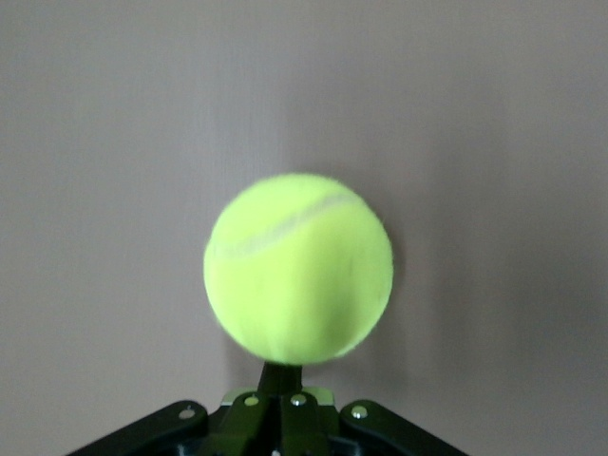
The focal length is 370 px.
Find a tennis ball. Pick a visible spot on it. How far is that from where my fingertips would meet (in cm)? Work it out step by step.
Where the fingertips would meet: pixel (283, 371), depth ≈ 16.4 cm
Tennis ball: pixel (298, 265), depth ≈ 12.8 cm
Ahead = object depth − fingertip depth = 12.8 − 16.4 = -3.6 cm
Right of the fingertips ≈ 0.7 cm
Down from the fingertips ≈ -5.1 cm
Distance = √(ahead² + right² + down²) = √((-3.6)² + 0.7² + (-5.1)²) = 6.3 cm
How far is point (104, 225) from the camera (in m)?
0.166
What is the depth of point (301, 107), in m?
0.154
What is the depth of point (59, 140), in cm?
16.4
